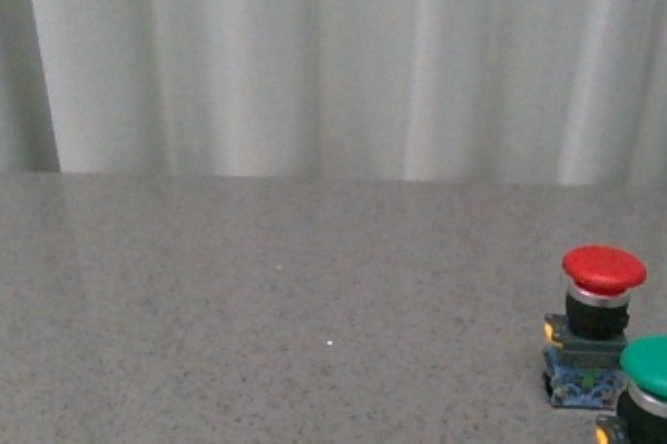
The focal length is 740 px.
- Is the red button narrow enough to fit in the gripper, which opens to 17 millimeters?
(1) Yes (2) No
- 2
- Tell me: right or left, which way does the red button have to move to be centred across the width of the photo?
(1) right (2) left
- 2
